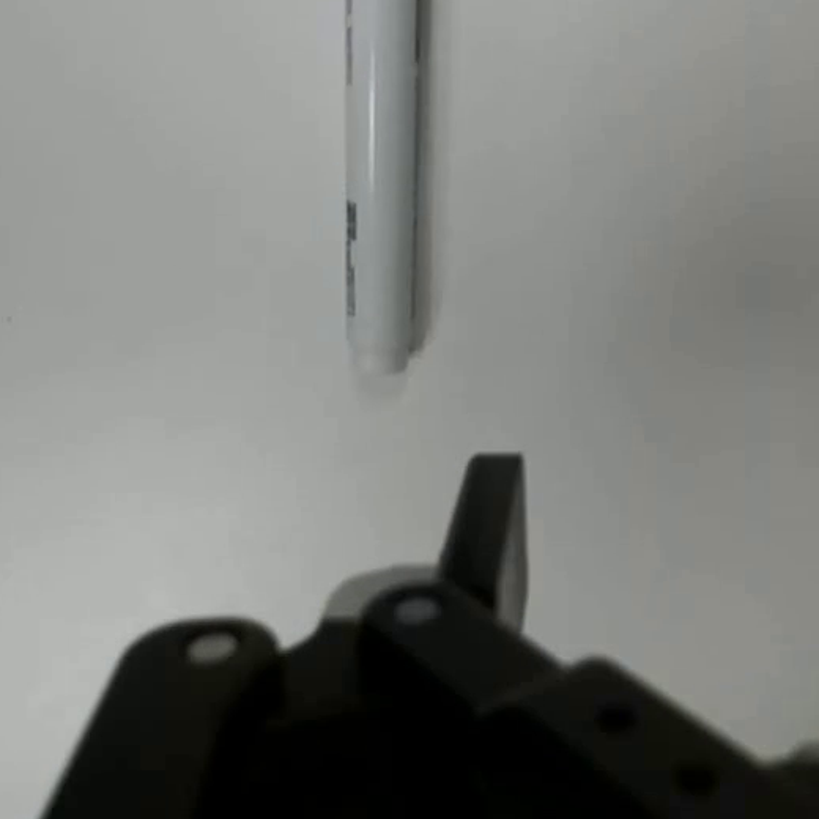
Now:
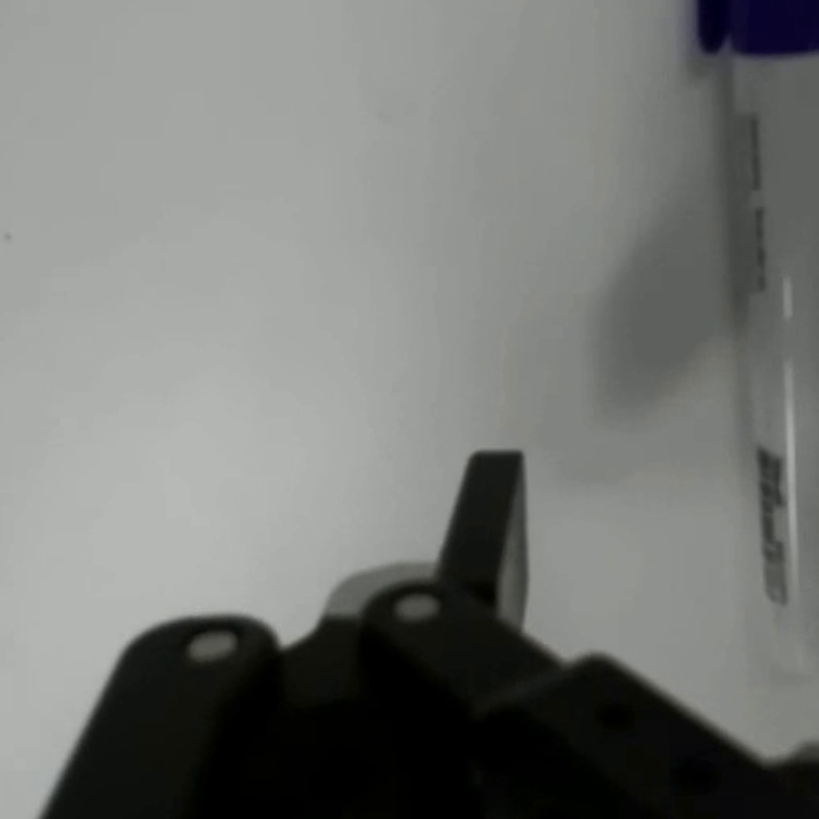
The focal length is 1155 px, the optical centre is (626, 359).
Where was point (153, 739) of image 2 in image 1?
on the gripper
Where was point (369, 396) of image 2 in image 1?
[238, 426]
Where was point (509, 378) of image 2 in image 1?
[329, 414]
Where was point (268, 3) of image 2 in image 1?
[180, 179]
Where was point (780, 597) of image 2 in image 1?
hidden
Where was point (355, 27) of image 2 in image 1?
[233, 194]
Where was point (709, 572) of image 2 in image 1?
hidden
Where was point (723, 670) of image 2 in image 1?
hidden
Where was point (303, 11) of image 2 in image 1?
[202, 184]
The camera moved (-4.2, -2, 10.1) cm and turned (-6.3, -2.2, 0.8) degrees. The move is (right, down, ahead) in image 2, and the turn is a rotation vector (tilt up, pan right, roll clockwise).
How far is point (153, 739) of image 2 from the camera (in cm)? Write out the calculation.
In image 1: it moves with the camera, so can't triangulate
Depth ~ 9.5 cm
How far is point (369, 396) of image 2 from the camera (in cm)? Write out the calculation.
In image 1: (238, 426)
Lens distortion: small
With the camera's turn undone = (238, 426) rotated by (6.3, 2.2, -0.8) degrees = (287, 304)
Shift in y = 304 - 396 = -92 px
Pixels from centre = 304 - 359 = -55 px
Depth = (focal length * move down - pixels from centre * move ahead) / shift = (1155 * (-2) - (-55) * 10.1) / (-92) = (-2310 - (-555.5)) / (-92) = -1754.5 / (-92) = 19.1 cm
